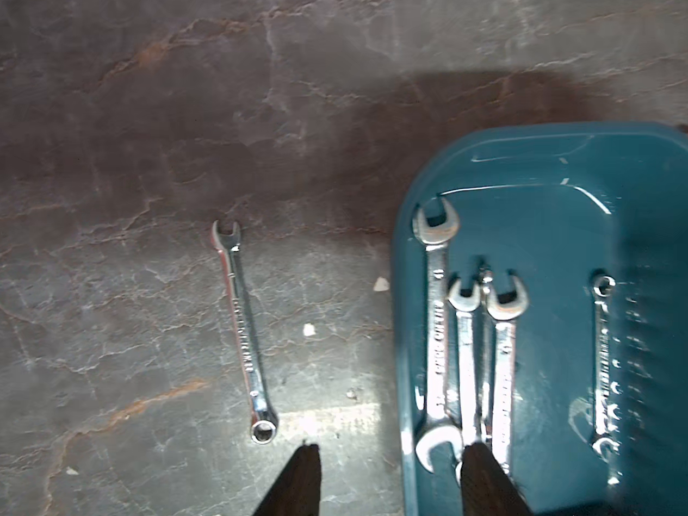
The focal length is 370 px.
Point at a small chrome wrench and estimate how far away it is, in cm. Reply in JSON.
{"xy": [603, 282], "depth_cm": 23.5}
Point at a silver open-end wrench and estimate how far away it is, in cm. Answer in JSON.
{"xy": [226, 241], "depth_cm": 20.2}
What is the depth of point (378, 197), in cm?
21.6
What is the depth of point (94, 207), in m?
0.195
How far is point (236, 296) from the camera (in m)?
0.206
